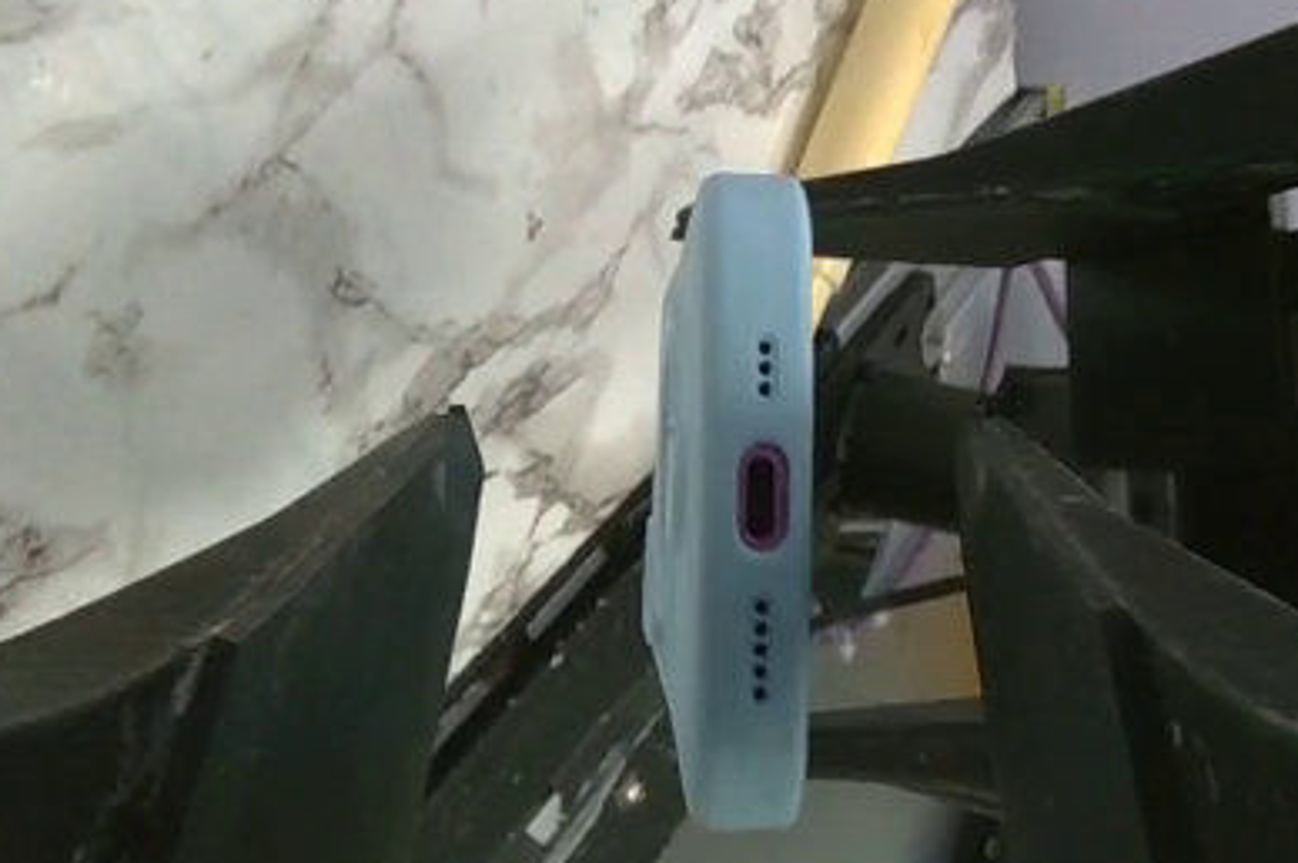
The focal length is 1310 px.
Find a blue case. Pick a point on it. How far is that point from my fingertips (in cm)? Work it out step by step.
Where the fingertips would meet: pixel (712, 452), depth: about 14.9 cm
Blue case: pixel (727, 587), depth: about 13.9 cm
Forward = object depth - fingertip depth = 13.9 - 14.9 = -1.0 cm
Right of the fingertips: about 0.2 cm
Down from the fingertips: about 1.3 cm
Distance = sqrt(forward^2 + right^2 + down^2) = sqrt((-1.0)^2 + 0.2^2 + 1.3^2) = 1.7 cm
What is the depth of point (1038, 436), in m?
0.487
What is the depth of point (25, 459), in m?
0.238
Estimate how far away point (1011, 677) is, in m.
0.110
